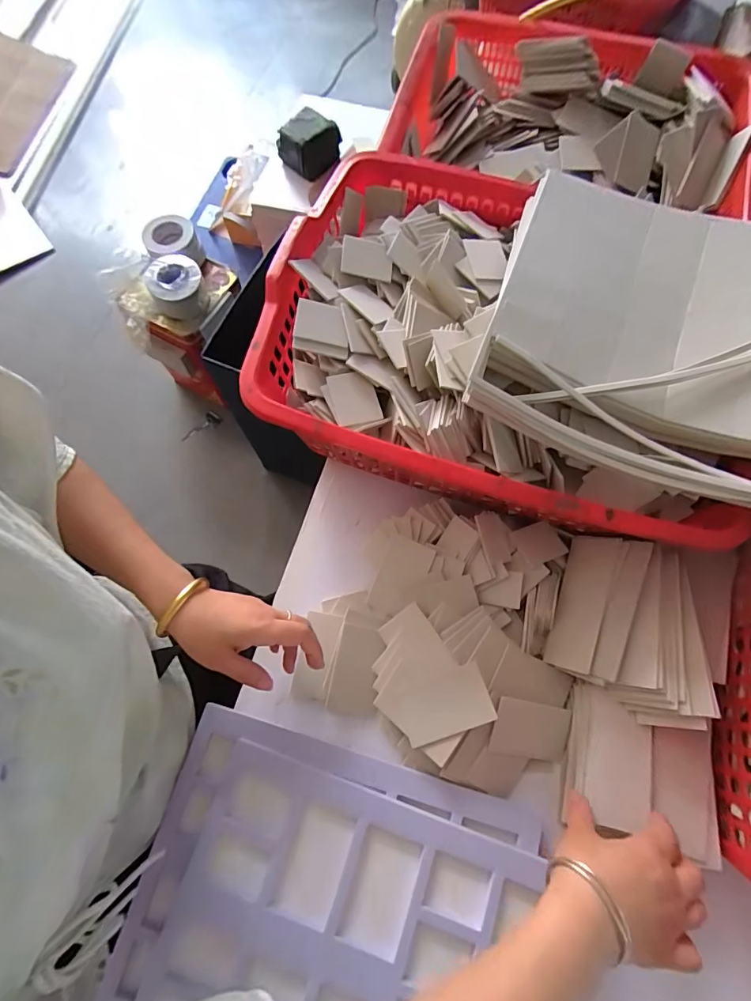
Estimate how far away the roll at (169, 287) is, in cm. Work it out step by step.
Edge pixels: (180, 254), (180, 321)
Actual span ≈ 16.5 cm
Span in the image = 321 - 254 = 67 px
Focal length ≈ 450 px
Distance from the camera = focal length · actual span / span in the image = 450 · 16.5 / 67 = 110.8 cm
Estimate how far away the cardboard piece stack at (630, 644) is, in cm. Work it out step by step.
Edge pixels: (640, 542), (640, 722)
Actual span ≈ 17.4 cm
Span in the image = 722 - 542 = 180 px
Distance from the camera = focal length · actual span / span in the image = 450 · 17.4 / 180 = 43.5 cm
